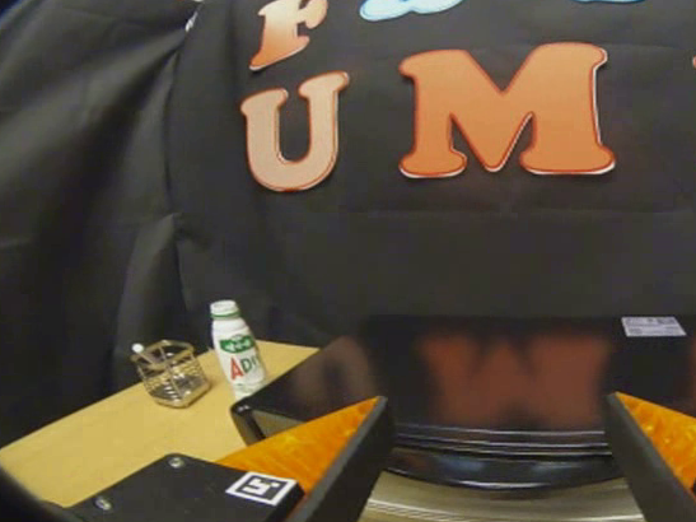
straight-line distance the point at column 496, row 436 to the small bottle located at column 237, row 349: 40.6 cm
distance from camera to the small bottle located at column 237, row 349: 52.5 cm
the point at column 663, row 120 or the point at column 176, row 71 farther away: the point at column 176, row 71
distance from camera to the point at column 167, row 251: 107.8 cm
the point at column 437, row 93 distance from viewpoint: 71.9 cm
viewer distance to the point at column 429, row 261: 80.9 cm
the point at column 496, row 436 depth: 18.4 cm
